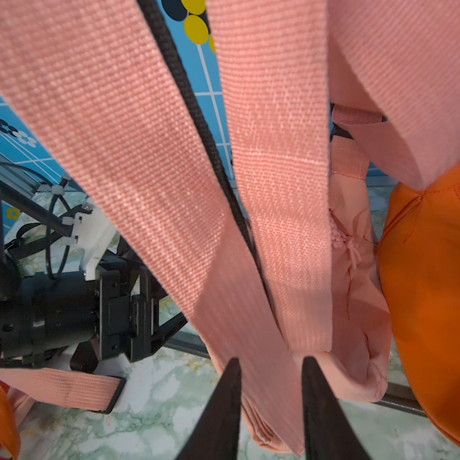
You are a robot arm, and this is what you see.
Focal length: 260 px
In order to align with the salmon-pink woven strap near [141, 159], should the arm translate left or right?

Left.

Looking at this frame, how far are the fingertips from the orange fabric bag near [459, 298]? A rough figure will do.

240mm.

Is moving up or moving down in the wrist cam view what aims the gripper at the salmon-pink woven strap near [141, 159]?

Up.

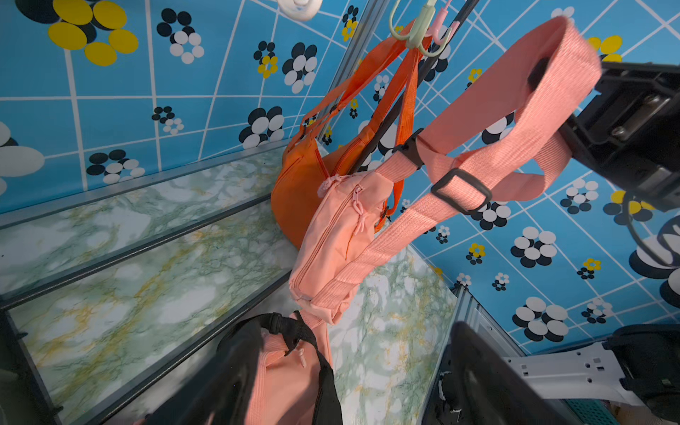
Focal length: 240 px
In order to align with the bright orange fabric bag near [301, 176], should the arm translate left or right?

Left.

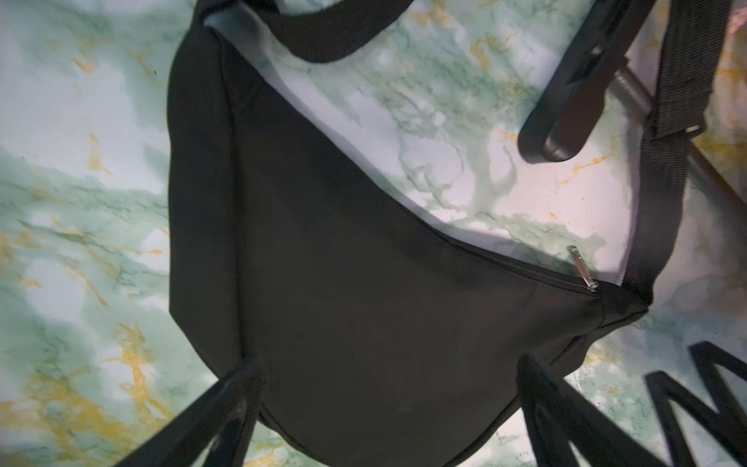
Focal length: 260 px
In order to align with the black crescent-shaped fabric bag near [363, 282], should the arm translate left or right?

Left.

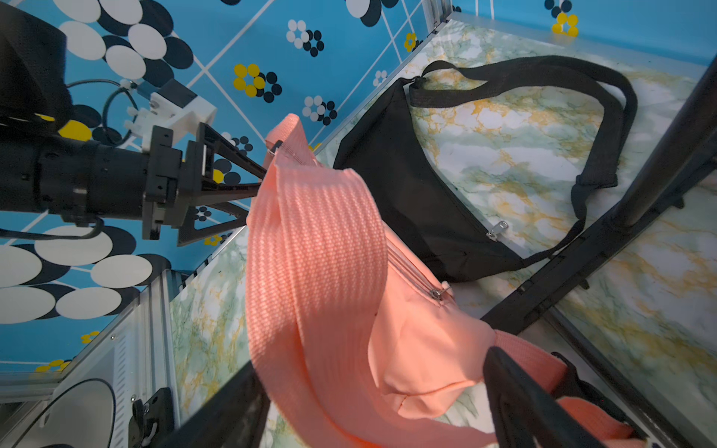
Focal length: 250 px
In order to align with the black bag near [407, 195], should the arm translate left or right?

Right.

